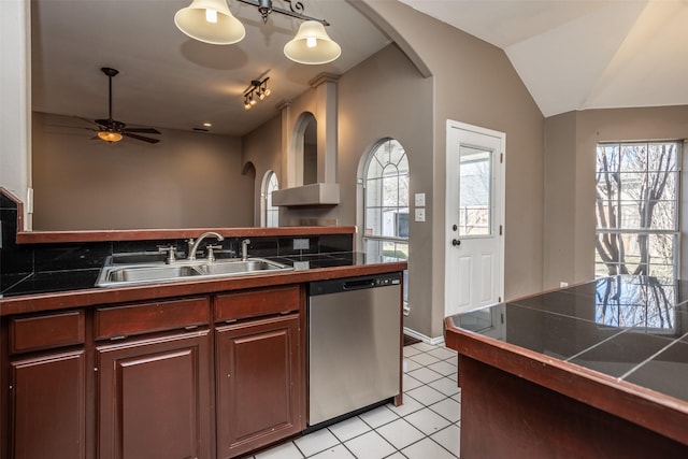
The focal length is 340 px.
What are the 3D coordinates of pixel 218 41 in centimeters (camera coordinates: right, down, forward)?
(-71, -107, 193)

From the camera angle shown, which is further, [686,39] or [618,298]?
[686,39]

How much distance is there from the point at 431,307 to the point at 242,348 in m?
1.98

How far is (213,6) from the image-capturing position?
1623 millimetres

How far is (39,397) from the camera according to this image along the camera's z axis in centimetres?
118

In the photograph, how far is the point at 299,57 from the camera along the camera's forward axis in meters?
2.11

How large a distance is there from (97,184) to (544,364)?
24.7ft

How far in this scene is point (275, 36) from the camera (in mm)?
3381

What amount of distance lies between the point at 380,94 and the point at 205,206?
4.99 m

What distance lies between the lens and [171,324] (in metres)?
1.38

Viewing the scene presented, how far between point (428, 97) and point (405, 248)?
145 cm

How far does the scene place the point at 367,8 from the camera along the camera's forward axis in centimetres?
269

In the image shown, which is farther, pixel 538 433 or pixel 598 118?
pixel 598 118

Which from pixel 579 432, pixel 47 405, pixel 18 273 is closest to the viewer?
pixel 579 432

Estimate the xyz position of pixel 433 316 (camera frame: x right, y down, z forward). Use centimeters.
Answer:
(81, 79, 306)

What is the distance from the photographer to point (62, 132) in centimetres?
599

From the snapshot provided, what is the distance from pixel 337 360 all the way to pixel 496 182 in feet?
8.81

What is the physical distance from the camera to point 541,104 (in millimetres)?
4051

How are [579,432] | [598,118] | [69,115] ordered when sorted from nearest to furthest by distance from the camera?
[579,432] → [598,118] → [69,115]

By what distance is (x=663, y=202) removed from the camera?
368 centimetres

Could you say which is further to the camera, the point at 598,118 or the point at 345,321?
the point at 598,118

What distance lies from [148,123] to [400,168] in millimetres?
5415

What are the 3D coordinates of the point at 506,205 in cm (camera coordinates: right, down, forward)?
(177, -26, 368)
